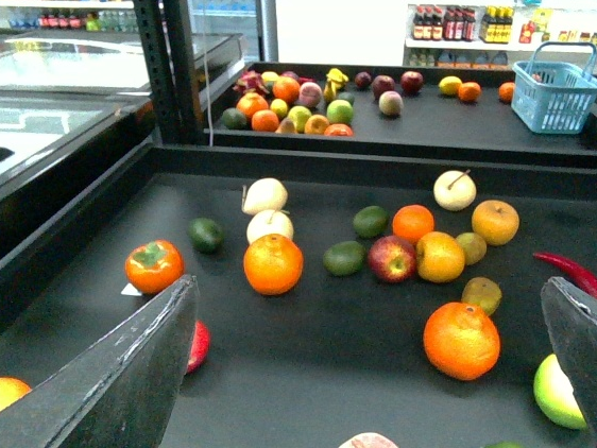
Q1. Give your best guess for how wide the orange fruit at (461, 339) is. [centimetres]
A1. 9.6 centimetres

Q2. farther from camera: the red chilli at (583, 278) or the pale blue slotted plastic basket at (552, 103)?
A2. The pale blue slotted plastic basket

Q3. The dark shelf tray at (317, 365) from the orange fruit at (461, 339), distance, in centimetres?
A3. 19.7 centimetres

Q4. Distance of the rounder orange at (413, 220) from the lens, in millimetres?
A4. 774 millimetres

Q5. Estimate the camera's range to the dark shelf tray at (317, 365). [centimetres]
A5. 57.9 centimetres

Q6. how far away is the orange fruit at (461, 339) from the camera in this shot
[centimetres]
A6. 53.1 centimetres

